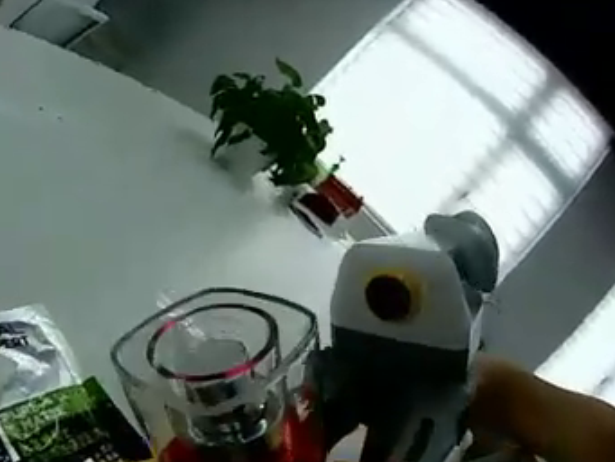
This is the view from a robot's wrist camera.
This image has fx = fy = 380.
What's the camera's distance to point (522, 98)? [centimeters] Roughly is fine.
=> I'd say 223 cm.
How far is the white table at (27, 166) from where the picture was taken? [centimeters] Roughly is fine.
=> The white table at (27, 166) sits about 31 cm away.
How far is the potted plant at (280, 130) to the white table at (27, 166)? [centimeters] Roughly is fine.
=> Roughly 70 cm.
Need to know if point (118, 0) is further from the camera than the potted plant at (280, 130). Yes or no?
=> Yes.
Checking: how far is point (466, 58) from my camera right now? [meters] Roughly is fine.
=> It's about 2.31 m away.
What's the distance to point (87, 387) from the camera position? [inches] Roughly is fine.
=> It's about 7 in away.
